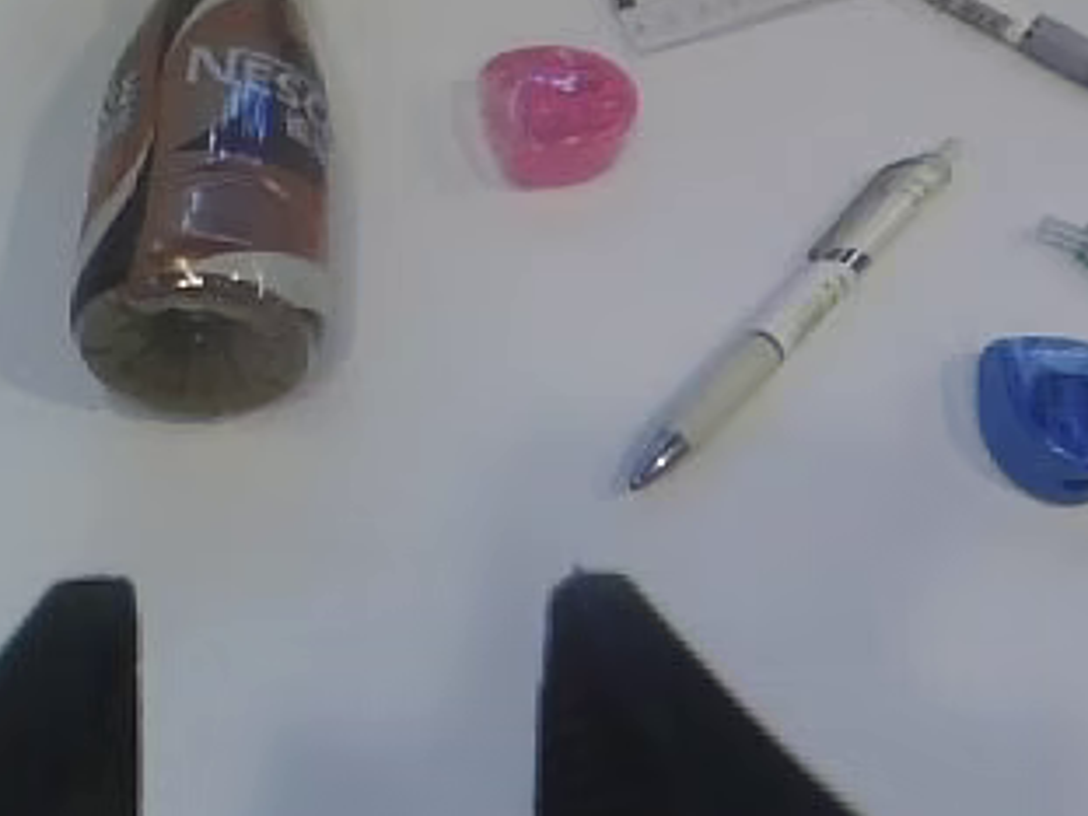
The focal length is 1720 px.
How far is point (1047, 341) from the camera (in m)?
0.431
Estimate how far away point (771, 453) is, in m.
0.424
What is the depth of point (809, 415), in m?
0.431
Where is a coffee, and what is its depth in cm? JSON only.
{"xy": [208, 145], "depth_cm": 39.0}
